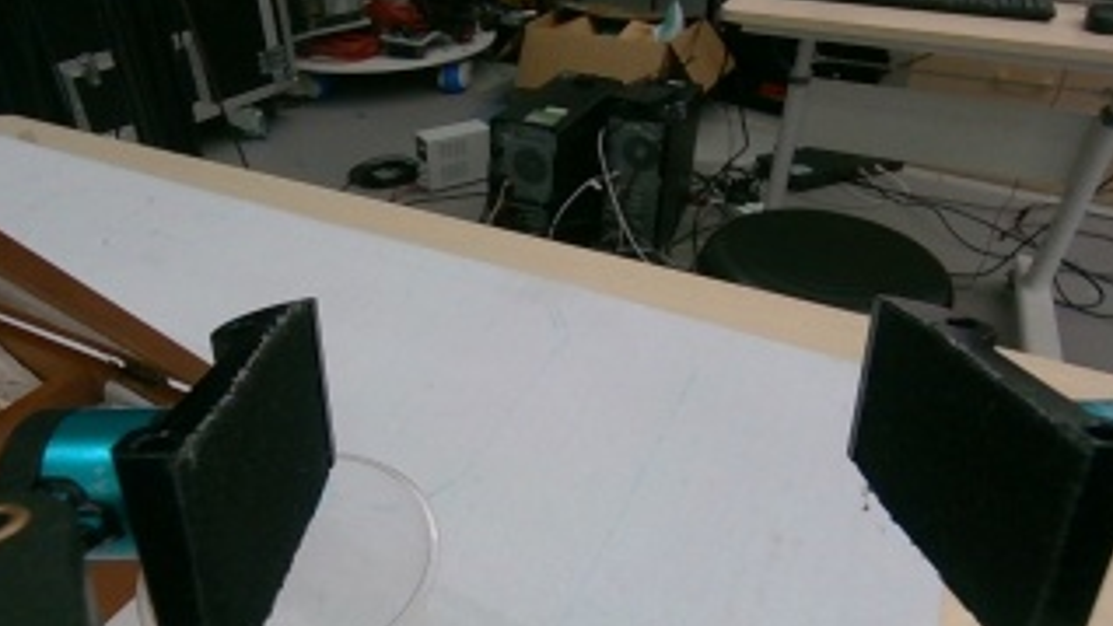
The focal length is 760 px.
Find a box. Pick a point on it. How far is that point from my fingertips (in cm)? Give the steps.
Where the fingertips would meet: at (592, 431), depth ≈ 11.2 cm
Box: at (600, 43), depth ≈ 257.1 cm
Ahead = object depth - fingertip depth = 257.1 - 11.2 = 245.9 cm
Right of the fingertips ≈ 22.3 cm
Down from the fingertips ≈ -117.0 cm
Distance = √(ahead² + right² + down²) = √(245.9² + 22.3² + (-117.0)²) = 273.2 cm
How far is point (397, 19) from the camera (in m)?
2.930
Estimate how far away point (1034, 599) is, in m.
0.075
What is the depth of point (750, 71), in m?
2.790
